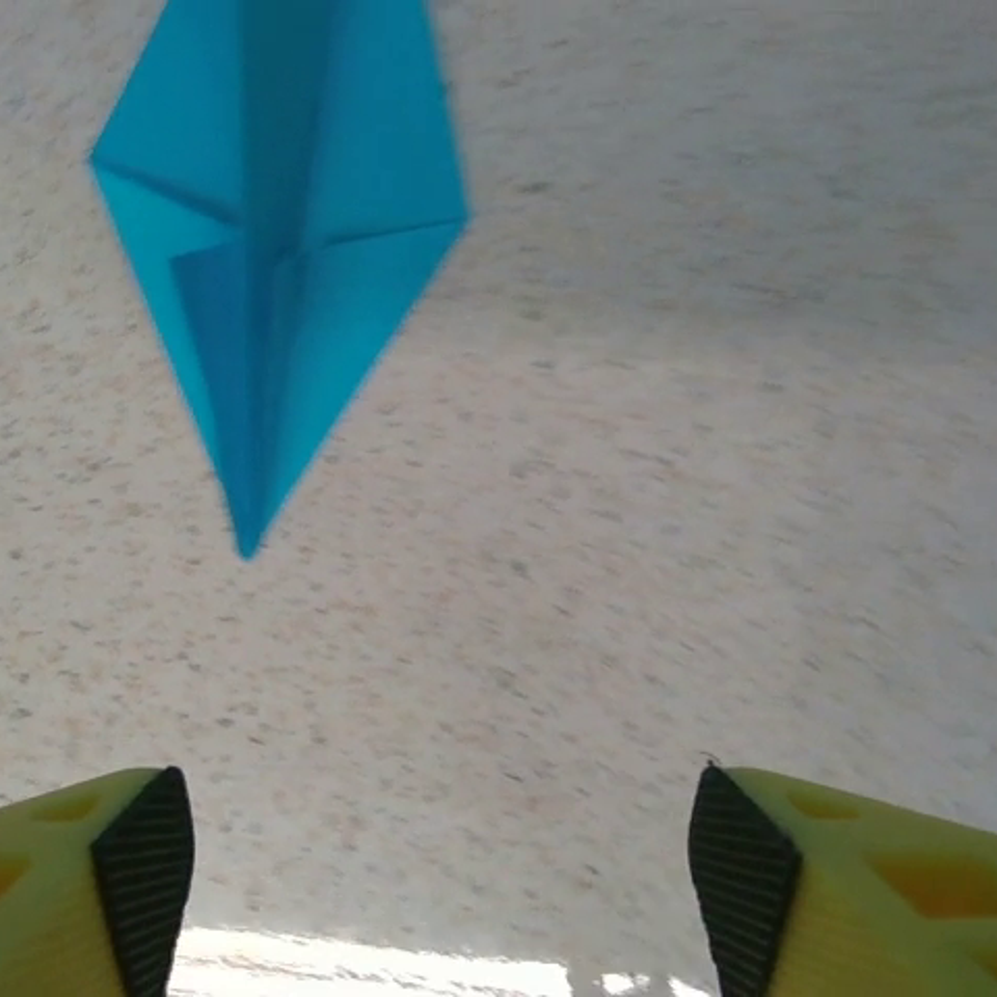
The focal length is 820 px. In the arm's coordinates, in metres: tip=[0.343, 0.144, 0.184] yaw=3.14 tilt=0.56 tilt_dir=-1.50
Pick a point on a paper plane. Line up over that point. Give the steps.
Paper plane: pixel (281, 250)
Spot straight below the gripper: (464, 663)
Gap right in the picture ≈ -0.058 m
Gap up in the picture ≈ 0.137 m
Picture right, in the arm's axes = (cos(yaw), sin(yaw)) = (cos(3.14), sin(3.14)) = (-1.000, 0.002)
Picture up, in the arm's axes = (-sin(yaw), cos(yaw)) = (-0.002, -1.000)
Move = gap right · picture right + gap up · picture up = -0.058 · (-1.000, 0.002) + 0.137 · (-0.002, -1.000) = (0.058, -0.137) m
Goal = tip + move = (0.343, 0.144) + (0.058, -0.137) = (0.401, 0.007) m
Distance to move = √(0.058² + (-0.137)²) = 0.149 m
Lined up before moving (within 0.02 m)? 0.149 ≥ 0.02, so no
